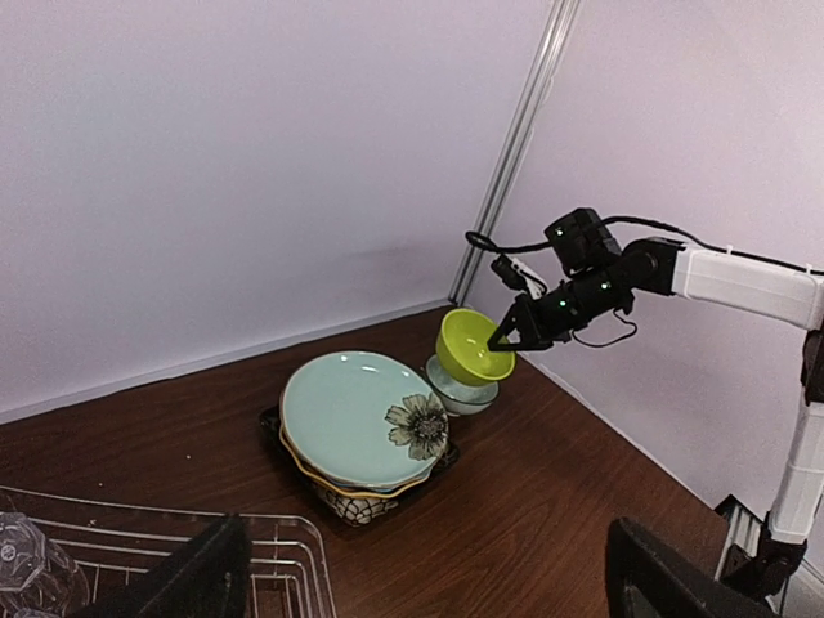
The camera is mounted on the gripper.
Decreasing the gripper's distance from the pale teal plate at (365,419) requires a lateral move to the left.
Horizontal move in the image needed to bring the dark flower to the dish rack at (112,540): left.
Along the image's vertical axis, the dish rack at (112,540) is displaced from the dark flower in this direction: down.
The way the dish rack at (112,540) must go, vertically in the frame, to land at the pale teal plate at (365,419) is up.
